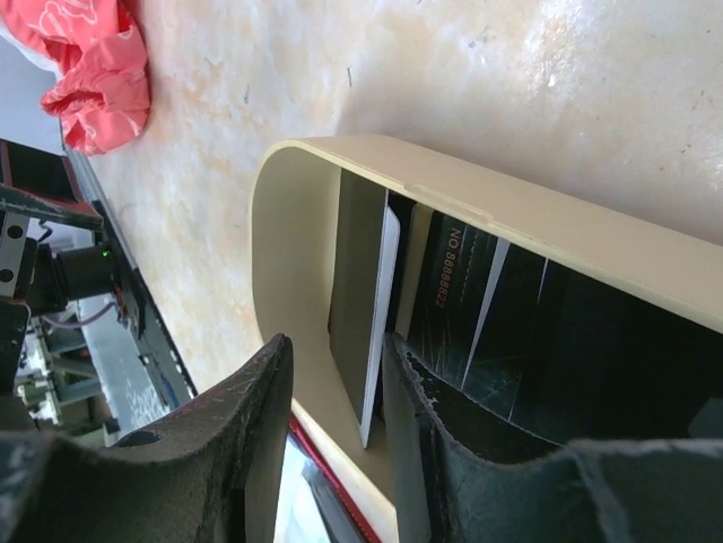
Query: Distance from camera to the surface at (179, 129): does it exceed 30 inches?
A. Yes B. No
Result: B.
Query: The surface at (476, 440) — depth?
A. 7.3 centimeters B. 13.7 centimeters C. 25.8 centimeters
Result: A.
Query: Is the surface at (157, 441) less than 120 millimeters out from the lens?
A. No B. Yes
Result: B.
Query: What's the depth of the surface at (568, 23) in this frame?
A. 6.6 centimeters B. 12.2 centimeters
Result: B.
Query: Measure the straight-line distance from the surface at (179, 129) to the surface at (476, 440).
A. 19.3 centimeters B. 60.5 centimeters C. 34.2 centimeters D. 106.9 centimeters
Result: C.
